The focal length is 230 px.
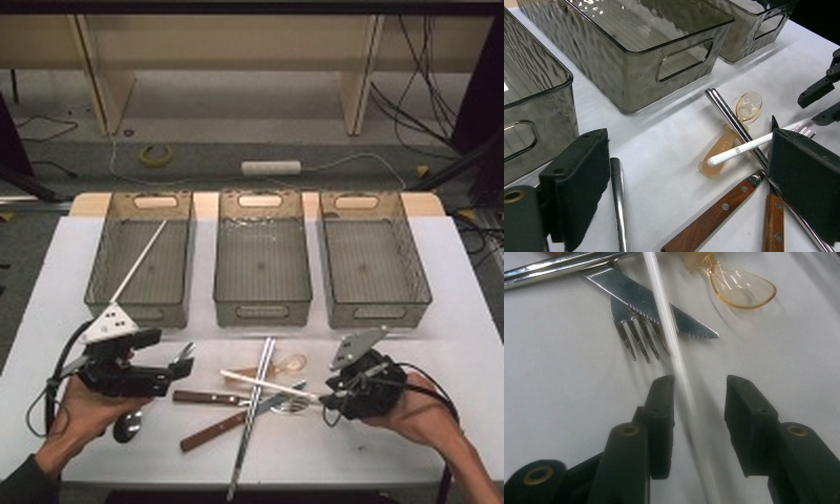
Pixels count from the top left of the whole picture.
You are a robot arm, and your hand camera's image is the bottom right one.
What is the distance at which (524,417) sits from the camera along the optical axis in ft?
0.419

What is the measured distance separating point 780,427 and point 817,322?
99 mm

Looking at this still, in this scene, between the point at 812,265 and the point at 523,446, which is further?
the point at 812,265

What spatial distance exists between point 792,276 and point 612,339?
121mm

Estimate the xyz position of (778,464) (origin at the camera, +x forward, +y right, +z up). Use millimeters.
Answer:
(64, 30, -25)

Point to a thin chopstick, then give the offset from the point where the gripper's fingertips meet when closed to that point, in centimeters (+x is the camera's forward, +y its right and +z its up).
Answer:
(668, 326), offset (2.2, -1.5, 3.7)

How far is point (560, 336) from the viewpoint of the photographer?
0.459ft

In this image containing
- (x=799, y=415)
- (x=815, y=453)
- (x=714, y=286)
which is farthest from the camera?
(x=714, y=286)

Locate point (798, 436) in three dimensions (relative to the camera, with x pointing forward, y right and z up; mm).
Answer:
(64, 36, -17)

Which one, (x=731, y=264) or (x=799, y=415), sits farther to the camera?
(x=731, y=264)

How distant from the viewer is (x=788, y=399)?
0.124 meters

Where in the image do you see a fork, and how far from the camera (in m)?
[633, 331], 0.137 m

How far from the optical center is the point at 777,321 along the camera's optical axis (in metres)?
0.136

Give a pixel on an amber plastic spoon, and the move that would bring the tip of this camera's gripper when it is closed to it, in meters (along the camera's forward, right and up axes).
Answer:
(741, 286), offset (0.031, 0.031, 0.065)

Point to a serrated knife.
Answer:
[652, 303]

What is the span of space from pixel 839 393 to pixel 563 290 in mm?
177

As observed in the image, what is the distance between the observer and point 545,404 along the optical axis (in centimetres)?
12.9

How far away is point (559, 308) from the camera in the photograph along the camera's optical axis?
5.70 inches

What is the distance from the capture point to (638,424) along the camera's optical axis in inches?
2.78

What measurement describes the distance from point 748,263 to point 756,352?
0.206 feet

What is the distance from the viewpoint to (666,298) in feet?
0.457
